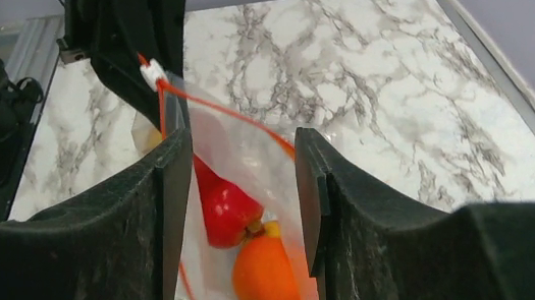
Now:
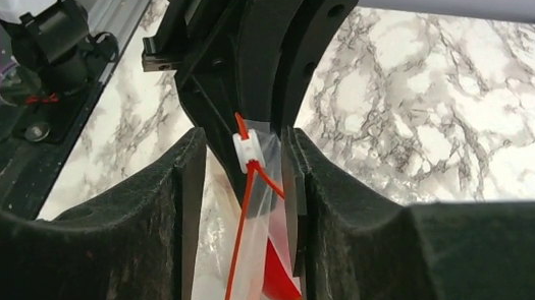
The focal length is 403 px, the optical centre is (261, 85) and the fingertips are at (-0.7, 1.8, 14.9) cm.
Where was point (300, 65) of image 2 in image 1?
[169, 18]
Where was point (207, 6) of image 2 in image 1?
out of view
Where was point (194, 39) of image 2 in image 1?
[90, 25]
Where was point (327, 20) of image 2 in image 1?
out of view
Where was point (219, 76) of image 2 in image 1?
[122, 50]
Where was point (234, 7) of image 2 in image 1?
out of view
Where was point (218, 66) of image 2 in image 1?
[116, 40]
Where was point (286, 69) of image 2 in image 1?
[160, 24]
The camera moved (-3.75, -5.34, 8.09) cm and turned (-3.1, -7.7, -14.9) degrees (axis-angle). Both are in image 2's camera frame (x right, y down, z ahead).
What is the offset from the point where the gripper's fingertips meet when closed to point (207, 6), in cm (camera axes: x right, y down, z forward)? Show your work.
Same point in image 1: out of view, so can't triangulate
Depth ≈ 16.3 cm
Right of the camera = (x − centre x) × depth / focal length = (207 − 261) × 16.3 / 403 = -2.2 cm
Down from the camera = (y − centre y) × depth / focal length = (6 − 85) × 16.3 / 403 = -3.2 cm
From the fingertips = (right, down, depth) − fingertips = (-2.2, -3.2, 16.3) − (-0.7, 1.8, 14.9) = (-1.5, -5.0, 1.4) cm
Would the fingertips close on that exact spot? no
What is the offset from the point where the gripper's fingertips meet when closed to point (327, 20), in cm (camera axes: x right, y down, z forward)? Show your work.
Same point in image 1: out of view, so can't triangulate
Depth ≈ 17.1 cm
Right of the camera = (x − centre x) × depth / focal length = (327 − 261) × 17.1 / 403 = 2.8 cm
Down from the camera = (y − centre y) × depth / focal length = (20 − 85) × 17.1 / 403 = -2.8 cm
From the fingertips = (right, down, depth) − fingertips = (2.8, -2.8, 17.1) − (-0.7, 1.8, 14.9) = (3.5, -4.6, 2.2) cm
Would the fingertips close on that exact spot? no
